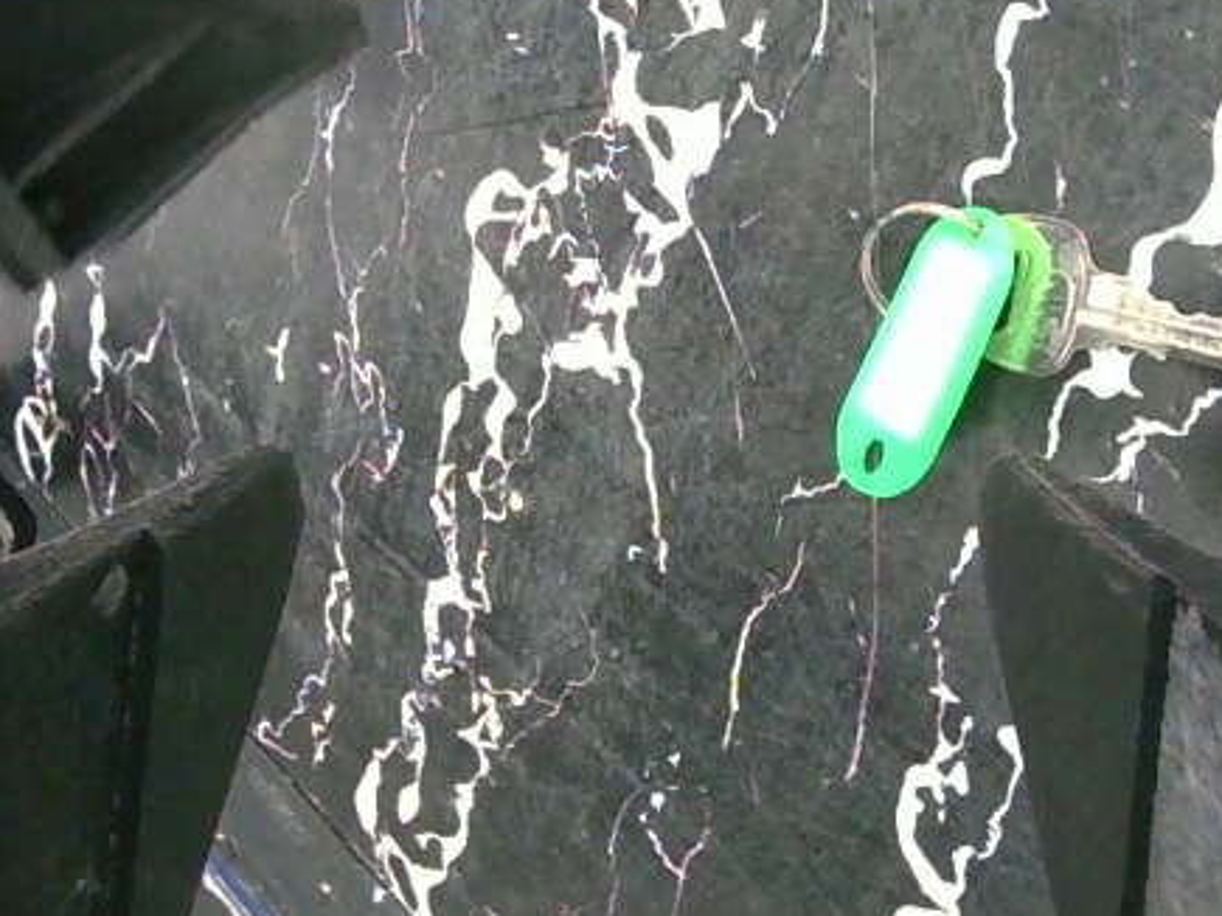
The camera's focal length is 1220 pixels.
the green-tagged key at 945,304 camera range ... 18.9 centimeters
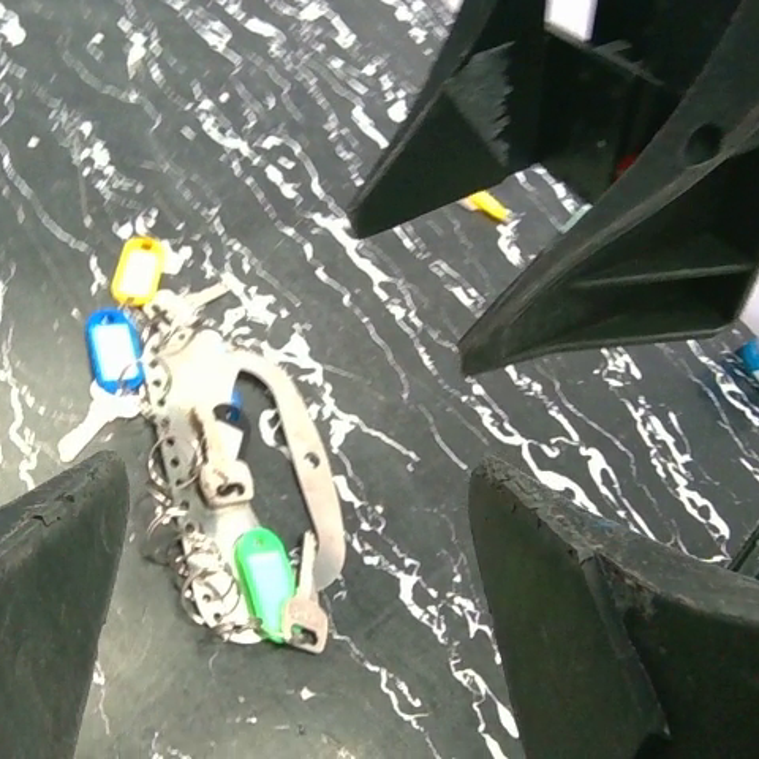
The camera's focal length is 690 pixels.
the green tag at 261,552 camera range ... 29.1 centimeters
